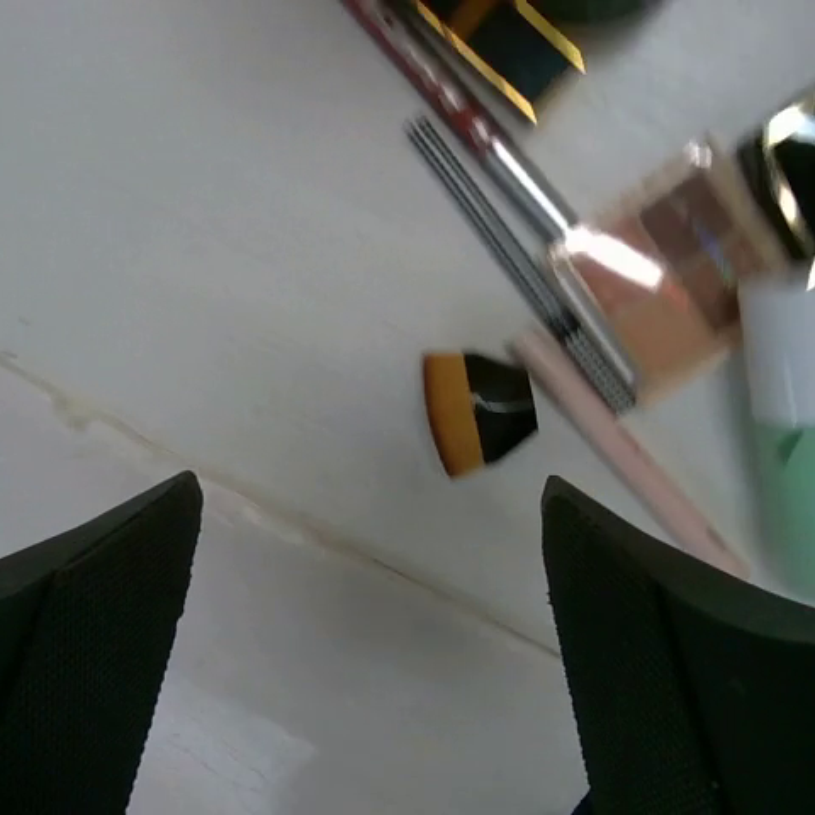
The brush located at (477, 398), left or right of the fingertips, and how much? Spell it out. Three centimetres to the right
What left-right shift would put the TCP in line with the makeup located at (535, 348)? Spell it out. Six centimetres to the right
Report the distance the makeup located at (535, 348) lies ahead of the fingertips along the gripper's heading. Spell it out. Ten centimetres
